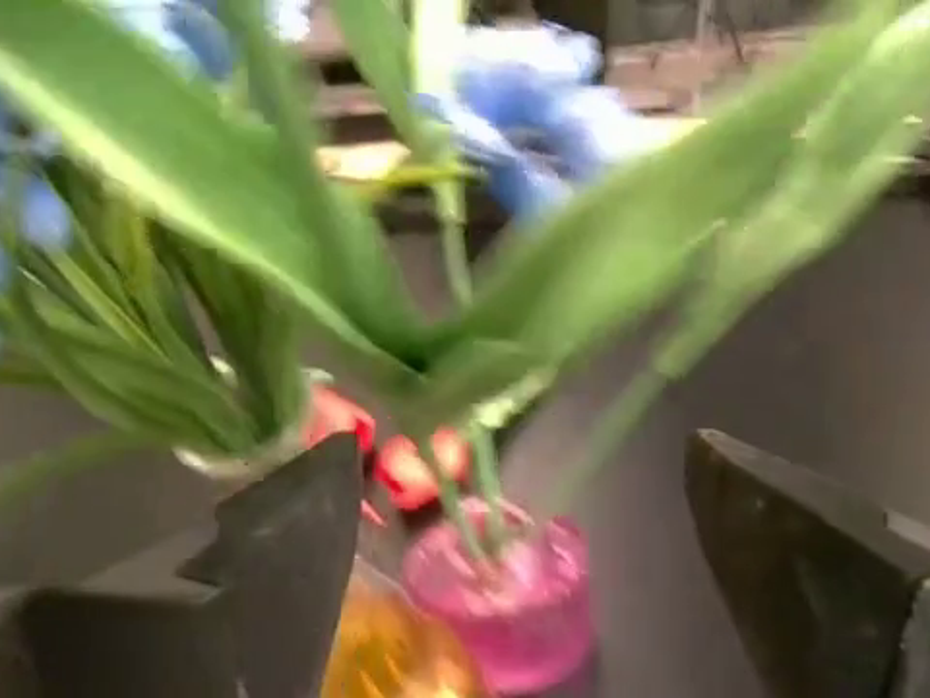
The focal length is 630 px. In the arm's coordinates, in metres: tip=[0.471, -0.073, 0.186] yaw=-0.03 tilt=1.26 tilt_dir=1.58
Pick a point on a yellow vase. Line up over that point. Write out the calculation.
Yellow vase: pixel (398, 656)
Going straight down, the gripper lands: below the picture
Offset right in the picture ≈ -0.043 m
Offset up in the picture ≈ 0.009 m
Picture right, in the arm's axes = (cos(yaw), sin(yaw)) = (cos(-0.03), sin(-0.03)) = (1.000, -0.030)
Picture up, in the arm's axes = (-sin(yaw), cos(yaw)) = (0.030, 1.000)
Move = offset right * picture right + offset up * picture up = -0.043 * (1.000, -0.030) + 0.009 * (0.030, 1.000) = (-0.043, 0.010) m
New position = tip + move = (0.471, -0.073) + (-0.043, 0.010) = (0.428, -0.063) m
Length of the move = sqrt((-0.043)^2 + 0.010^2) = 0.044 m
Lined up before moving (within 0.02 m)? 0.044 >= 0.02, so no
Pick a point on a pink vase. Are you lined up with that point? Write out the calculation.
Pink vase: pixel (510, 603)
Going straight down, the gripper lands: below the picture
Offset right in the picture ≈ -0.013 m
Offset up in the picture ≈ 0.039 m
Picture right, in the arm's axes = (cos(yaw), sin(yaw)) = (cos(-0.03), sin(-0.03)) = (1.000, -0.030)
Picture up, in the arm's axes = (-sin(yaw), cos(yaw)) = (0.030, 1.000)
Move = offset right * picture right + offset up * picture up = -0.013 * (1.000, -0.030) + 0.039 * (0.030, 1.000) = (-0.012, 0.039) m
New position = tip + move = (0.471, -0.073) + (-0.012, 0.039) = (0.459, -0.034) m
Length of the move = sqrt((-0.012)^2 + 0.039^2) = 0.041 m
Lined up (within 0.02 m)? 0.041 >= 0.02, so no
